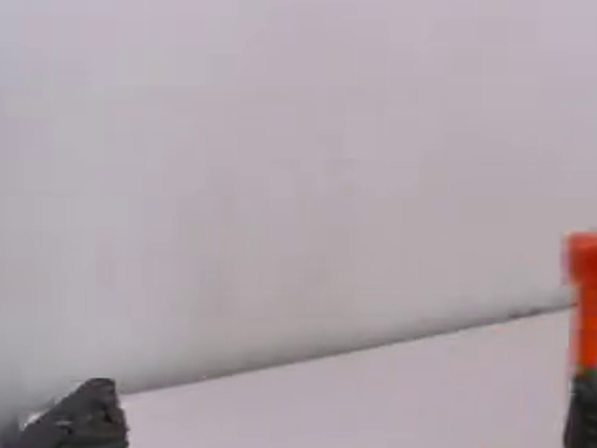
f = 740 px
Q1. Give the depth of pixel 153,437 relative to the camera.
A1. Relative to the camera, pixel 153,437 sits at a depth of 56.1 centimeters.

Q2. Pixel 492,307 is how far from the camera?
A2. Pixel 492,307 sits 79.8 centimeters from the camera.

Q3. Identify the one closer to the camera: pixel 375,108 or pixel 101,447.
A3. Comparing pixel 375,108 with pixel 101,447, the nearer to the camera is pixel 101,447.

Q4. From the camera's viewpoint, is pixel 393,120 closer in than pixel 33,242? Reply YES or NO.
A4. NO

Q5. Range to pixel 384,44?
A5. The camera sees pixel 384,44 at a depth of 52.0 centimeters.

Q6. If I drew a straight line from pixel 384,44 to pixel 375,108, how long would it be?
A6. The estimated distance from pixel 375,108 to pixel 384,44 is 5.3 centimeters.

